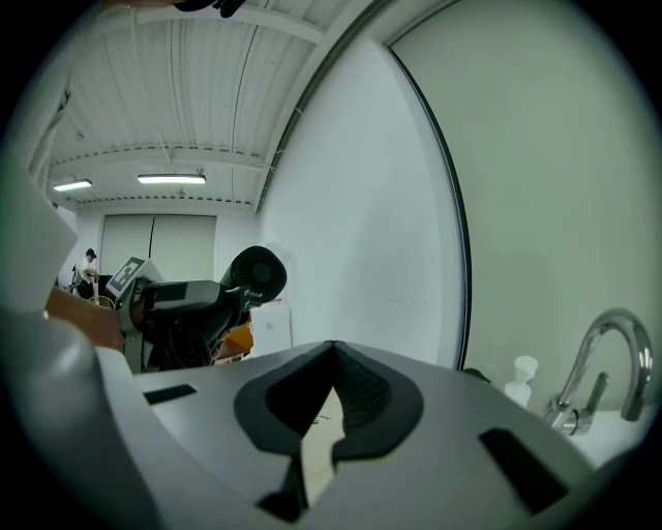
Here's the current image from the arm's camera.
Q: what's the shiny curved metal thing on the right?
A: a chrome faucet
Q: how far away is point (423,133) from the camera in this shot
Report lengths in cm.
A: 33.6
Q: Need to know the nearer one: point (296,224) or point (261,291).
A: point (261,291)
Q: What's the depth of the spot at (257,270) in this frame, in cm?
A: 17.7
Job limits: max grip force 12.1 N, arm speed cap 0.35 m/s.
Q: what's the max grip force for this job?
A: The max grip force is 12.1 N.
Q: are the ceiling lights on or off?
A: The ceiling lights are on.
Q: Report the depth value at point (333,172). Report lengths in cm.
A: 68.9
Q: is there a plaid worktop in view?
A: No, there's no plaid worktop in view.
